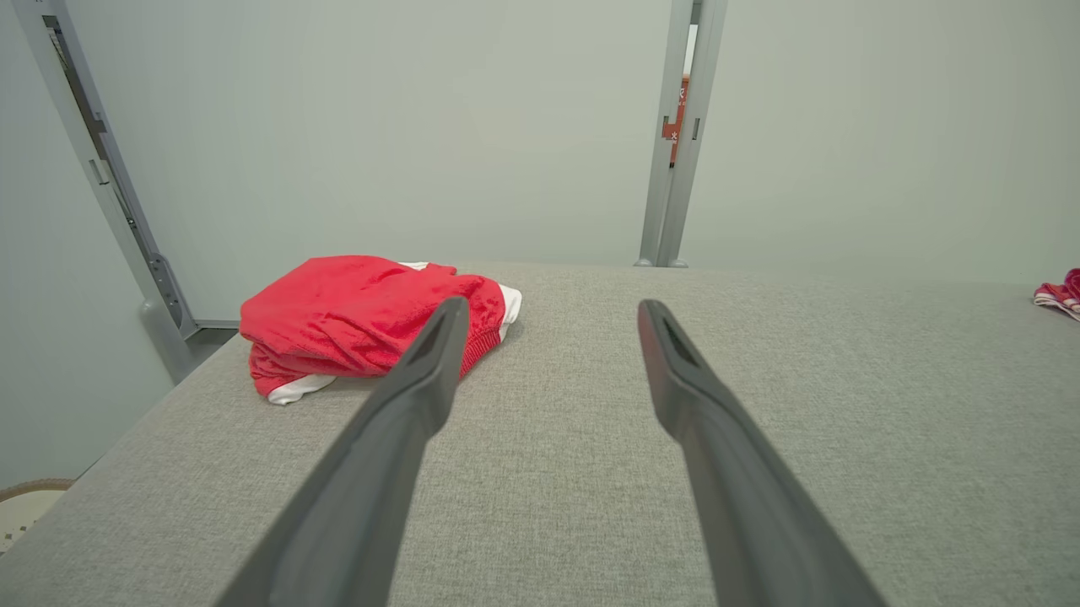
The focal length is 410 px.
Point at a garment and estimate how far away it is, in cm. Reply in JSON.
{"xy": [332, 323], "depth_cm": 28.4}
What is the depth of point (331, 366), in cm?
28.1
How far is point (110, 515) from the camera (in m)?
0.213
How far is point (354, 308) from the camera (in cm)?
29.7
